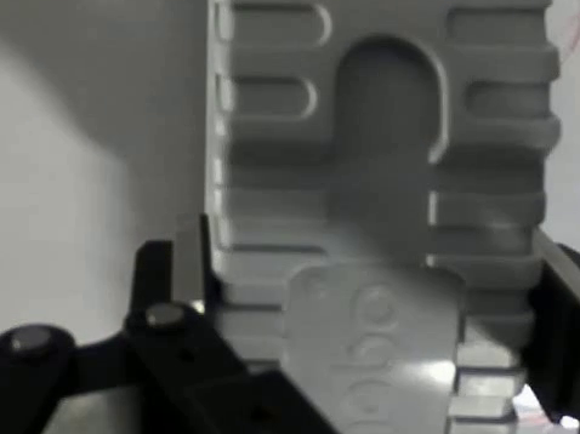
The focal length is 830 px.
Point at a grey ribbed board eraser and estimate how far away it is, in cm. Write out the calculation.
Pixel: (384, 58)
Endpoints: (206, 194), (544, 194)
Size in pixels = 544 - 206 = 338 px
Actual size ≈ 5.7 cm
Depth = focal length · actual size / size in pixels = 830 · 5.7 / 338 = 14.0 cm
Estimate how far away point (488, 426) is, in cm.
15.0
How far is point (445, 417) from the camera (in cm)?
14.8
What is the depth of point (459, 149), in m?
0.139
